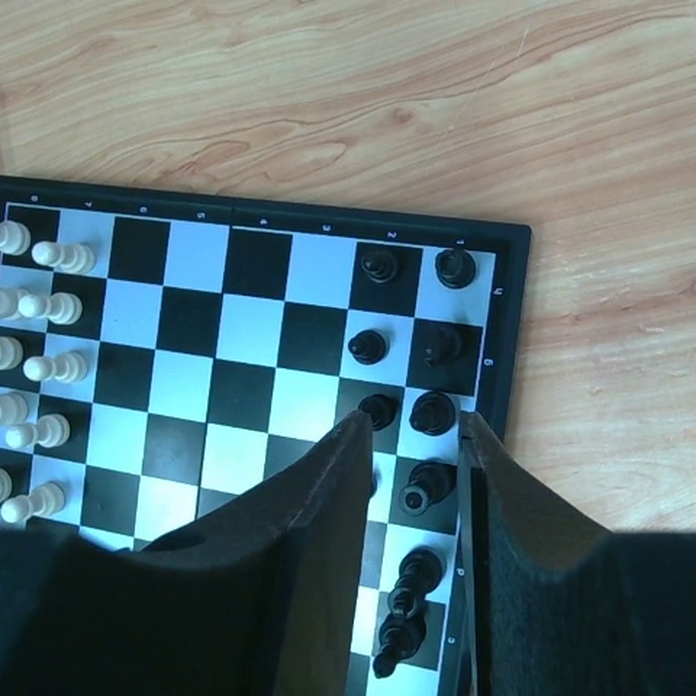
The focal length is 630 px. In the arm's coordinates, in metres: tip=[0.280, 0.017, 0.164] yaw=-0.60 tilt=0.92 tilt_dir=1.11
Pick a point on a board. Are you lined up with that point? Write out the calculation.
Board: at (228, 293)
Spot straight below the gripper: (481, 399)
Gap right in the picture: about -0.120 m
Gap up in the picture: about 0.051 m
Picture right, in the arm's axes = (cos(yaw), sin(yaw)) = (cos(-0.60), sin(-0.60)) = (0.825, -0.565)
Picture up, in the arm's axes = (-sin(yaw), cos(yaw)) = (0.565, 0.825)
Move = gap right * picture right + gap up * picture up = -0.120 * (0.825, -0.565) + 0.051 * (0.565, 0.825) = (-0.070, 0.110) m
Goal = tip + move = (0.280, 0.017) + (-0.070, 0.110) = (0.210, 0.127) m
Distance to move = sqrt((-0.070)^2 + 0.110^2) = 0.130 m
Lined up (within 0.02 m)? 0.130 >= 0.02, so no
